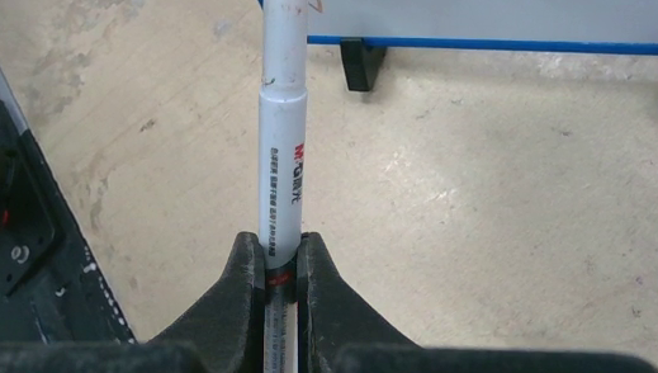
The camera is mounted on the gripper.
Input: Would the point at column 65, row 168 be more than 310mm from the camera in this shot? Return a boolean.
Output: true
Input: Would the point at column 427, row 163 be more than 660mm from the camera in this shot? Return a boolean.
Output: false
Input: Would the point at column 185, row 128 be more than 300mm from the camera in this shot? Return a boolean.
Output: true
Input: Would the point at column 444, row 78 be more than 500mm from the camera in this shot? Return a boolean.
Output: false
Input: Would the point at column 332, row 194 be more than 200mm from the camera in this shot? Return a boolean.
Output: true
